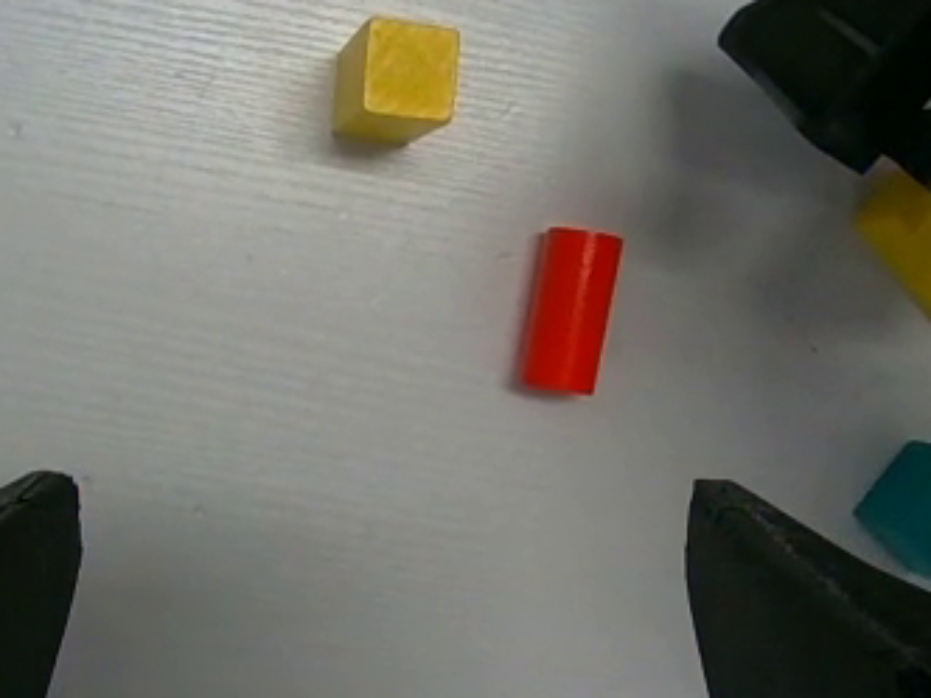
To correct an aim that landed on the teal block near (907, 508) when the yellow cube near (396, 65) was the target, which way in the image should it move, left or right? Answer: Left.
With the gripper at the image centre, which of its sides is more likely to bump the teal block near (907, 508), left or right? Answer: Right.
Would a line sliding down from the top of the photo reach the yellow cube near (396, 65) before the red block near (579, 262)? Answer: Yes.
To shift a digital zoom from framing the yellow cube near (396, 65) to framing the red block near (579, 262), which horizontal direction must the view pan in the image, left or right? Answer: Right.
